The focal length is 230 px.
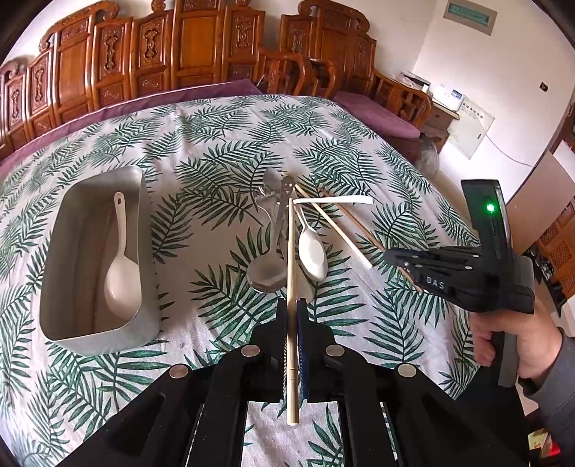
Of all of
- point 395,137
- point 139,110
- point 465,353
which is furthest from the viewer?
point 395,137

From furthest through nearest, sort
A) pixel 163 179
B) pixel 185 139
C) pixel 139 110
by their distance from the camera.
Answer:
pixel 139 110
pixel 185 139
pixel 163 179

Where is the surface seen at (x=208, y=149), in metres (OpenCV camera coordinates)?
(-0.138, -0.149, 0.371)

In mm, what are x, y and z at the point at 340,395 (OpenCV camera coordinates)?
(17, 53, 61)

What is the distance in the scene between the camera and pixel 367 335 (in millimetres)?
212

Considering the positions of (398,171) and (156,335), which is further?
(398,171)

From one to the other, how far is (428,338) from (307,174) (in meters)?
0.298

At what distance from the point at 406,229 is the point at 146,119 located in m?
0.606

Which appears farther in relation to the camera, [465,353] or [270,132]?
[270,132]

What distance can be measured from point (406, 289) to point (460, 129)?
1771 millimetres

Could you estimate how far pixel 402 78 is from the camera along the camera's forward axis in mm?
1351

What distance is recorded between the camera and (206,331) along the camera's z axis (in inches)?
7.41

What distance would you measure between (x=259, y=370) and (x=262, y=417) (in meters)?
0.128

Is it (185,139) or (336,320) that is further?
(185,139)

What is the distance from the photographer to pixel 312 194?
338mm

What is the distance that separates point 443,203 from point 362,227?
0.264 m

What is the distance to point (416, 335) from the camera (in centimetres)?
21.7

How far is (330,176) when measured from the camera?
1.239 ft

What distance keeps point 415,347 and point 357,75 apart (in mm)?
1632

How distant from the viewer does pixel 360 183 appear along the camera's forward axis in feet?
1.254

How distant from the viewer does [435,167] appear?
1.505 meters

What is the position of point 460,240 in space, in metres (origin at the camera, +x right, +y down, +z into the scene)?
(0.330, 0.007, 0.351)

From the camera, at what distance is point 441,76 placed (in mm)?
1208
